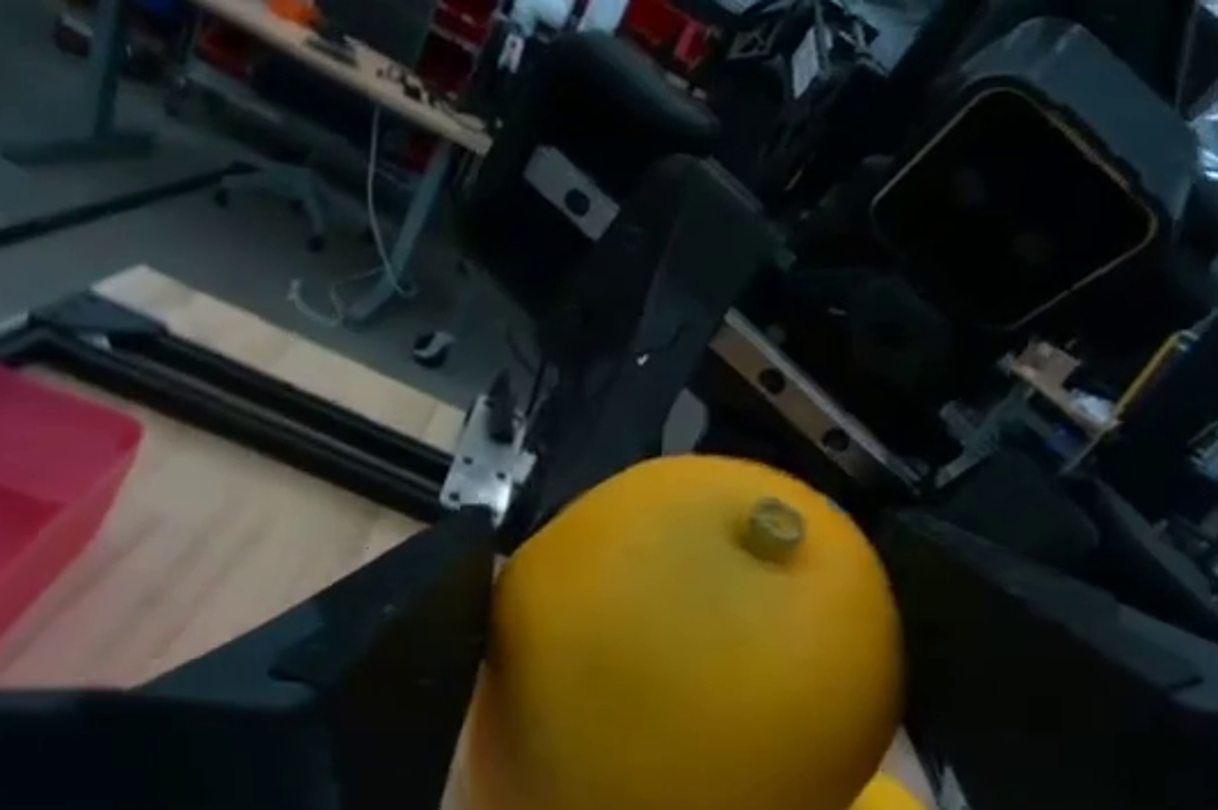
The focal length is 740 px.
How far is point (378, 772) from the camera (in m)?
0.069
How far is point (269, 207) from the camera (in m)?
3.076
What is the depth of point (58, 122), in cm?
275.2
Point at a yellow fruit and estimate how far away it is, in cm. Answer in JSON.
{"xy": [687, 701], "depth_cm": 7.8}
